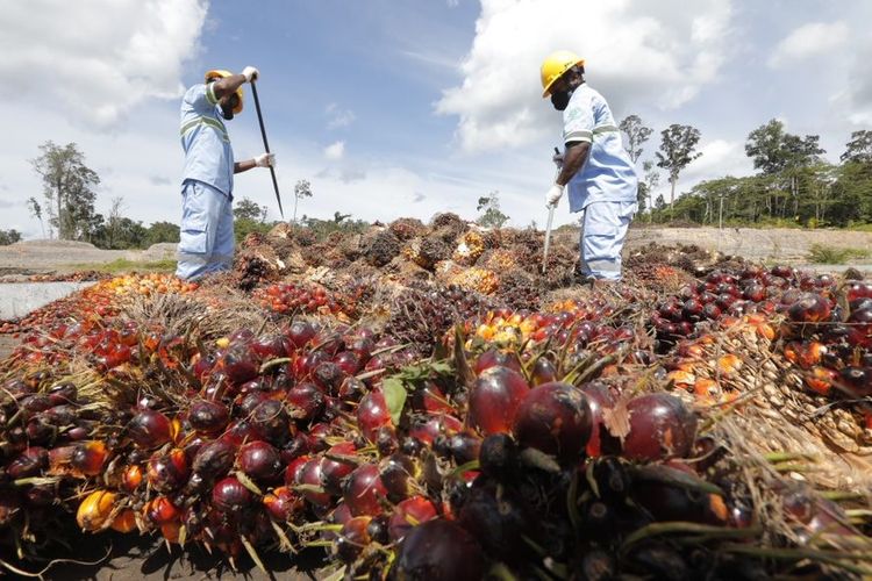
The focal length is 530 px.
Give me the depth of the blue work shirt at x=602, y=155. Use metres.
Approx. 3.48 m
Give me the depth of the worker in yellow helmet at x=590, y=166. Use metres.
Approx. 3.53 m
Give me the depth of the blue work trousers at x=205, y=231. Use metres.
Approx. 3.55 m
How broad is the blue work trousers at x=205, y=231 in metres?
Approx. 0.35 m
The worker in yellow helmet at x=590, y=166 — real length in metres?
Approx. 1.55 m
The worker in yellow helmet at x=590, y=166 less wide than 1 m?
Yes
